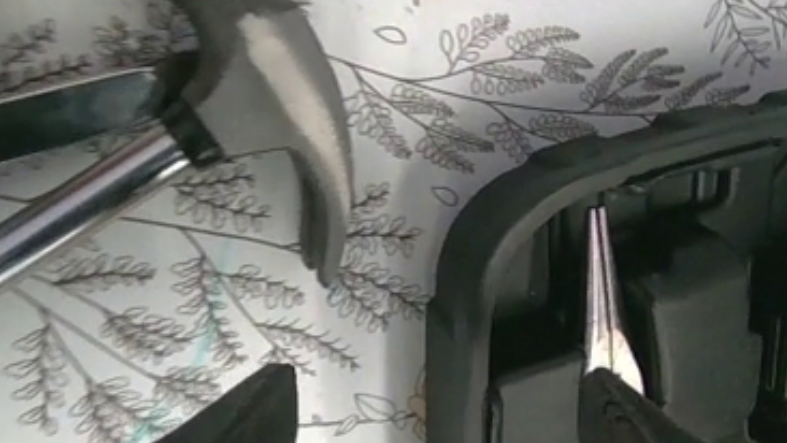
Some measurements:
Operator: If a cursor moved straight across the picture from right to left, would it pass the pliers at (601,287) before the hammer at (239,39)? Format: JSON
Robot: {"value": "yes"}
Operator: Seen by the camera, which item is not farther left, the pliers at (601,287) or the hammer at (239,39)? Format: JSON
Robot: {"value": "the pliers"}
